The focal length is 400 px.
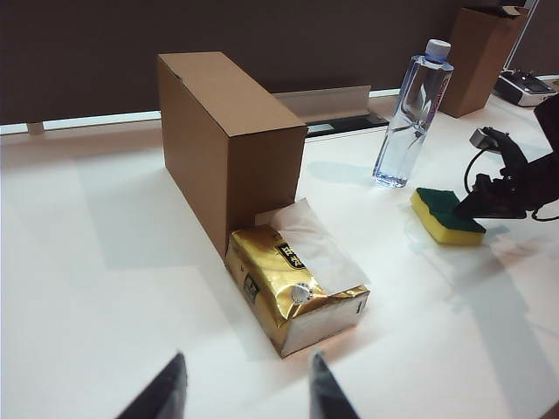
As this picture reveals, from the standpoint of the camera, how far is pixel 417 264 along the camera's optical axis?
20.90 inches

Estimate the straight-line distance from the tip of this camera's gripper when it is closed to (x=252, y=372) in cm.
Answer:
30.1

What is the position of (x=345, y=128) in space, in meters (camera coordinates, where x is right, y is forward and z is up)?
(0.125, 0.849, 0.176)

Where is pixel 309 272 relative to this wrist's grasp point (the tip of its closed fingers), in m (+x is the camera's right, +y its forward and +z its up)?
(0.032, 0.305, -0.025)

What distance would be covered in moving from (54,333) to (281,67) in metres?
0.61

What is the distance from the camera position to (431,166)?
2.512ft

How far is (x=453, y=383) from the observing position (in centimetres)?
39.6

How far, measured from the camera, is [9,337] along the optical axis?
363mm

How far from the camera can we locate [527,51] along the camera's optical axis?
1.24m

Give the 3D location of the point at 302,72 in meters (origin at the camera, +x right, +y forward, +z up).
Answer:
(0.033, 0.825, 0.288)

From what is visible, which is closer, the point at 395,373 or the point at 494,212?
the point at 395,373

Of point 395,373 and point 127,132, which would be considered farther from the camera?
point 127,132

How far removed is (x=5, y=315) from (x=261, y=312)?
0.804 ft

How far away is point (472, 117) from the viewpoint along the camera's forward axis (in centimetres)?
101.8

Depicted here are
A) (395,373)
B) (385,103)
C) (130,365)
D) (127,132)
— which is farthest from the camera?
(385,103)

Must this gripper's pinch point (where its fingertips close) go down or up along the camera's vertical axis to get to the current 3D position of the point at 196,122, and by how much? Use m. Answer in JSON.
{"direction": "up", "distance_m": 0.137}

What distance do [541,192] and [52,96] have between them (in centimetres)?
70.8

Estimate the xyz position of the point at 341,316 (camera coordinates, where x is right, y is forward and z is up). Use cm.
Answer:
(5.5, 40.6, -10.8)

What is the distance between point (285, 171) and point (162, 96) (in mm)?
234

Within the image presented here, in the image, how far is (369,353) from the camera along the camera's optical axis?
40.8cm

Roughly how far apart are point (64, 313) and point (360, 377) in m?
0.30

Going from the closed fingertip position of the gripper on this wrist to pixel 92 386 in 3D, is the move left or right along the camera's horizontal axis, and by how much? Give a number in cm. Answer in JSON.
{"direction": "left", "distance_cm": 15.7}

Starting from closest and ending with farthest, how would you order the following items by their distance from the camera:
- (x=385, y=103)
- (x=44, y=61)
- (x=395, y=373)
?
1. (x=395, y=373)
2. (x=44, y=61)
3. (x=385, y=103)

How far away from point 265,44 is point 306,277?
518mm

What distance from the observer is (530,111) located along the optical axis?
3.700 feet

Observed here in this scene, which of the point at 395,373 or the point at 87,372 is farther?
the point at 395,373

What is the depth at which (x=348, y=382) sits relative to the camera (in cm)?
37.9
